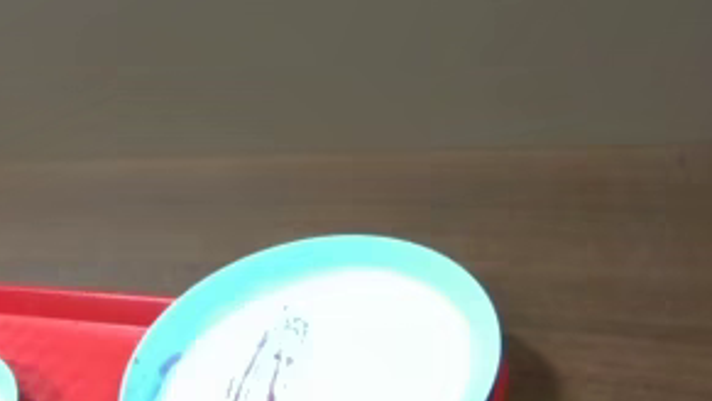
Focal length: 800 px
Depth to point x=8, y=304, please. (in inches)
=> I'd say 20.4 inches.
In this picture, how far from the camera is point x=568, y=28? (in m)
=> 0.582 metres from the camera.
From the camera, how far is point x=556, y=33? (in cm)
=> About 58.6 centimetres.
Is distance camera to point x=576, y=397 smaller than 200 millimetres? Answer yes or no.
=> no
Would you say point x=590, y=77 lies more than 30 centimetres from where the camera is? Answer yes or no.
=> yes
